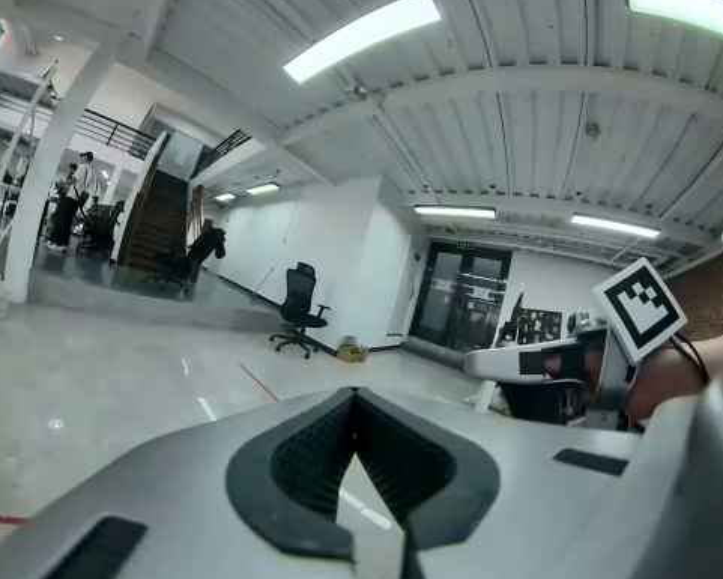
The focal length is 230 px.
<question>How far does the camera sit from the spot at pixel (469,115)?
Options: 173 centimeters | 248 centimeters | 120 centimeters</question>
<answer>173 centimeters</answer>
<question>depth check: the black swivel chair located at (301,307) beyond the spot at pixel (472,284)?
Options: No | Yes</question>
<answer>No</answer>
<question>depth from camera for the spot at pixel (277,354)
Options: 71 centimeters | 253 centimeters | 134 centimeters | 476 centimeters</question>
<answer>253 centimeters</answer>
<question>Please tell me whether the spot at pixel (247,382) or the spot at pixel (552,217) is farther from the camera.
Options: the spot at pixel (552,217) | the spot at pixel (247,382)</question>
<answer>the spot at pixel (552,217)</answer>
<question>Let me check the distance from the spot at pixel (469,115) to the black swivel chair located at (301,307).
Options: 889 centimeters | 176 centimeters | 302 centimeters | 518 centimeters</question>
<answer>302 centimeters</answer>
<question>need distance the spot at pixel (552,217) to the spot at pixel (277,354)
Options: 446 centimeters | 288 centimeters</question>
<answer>446 centimeters</answer>
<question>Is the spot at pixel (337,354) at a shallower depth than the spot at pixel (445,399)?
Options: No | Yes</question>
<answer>No</answer>
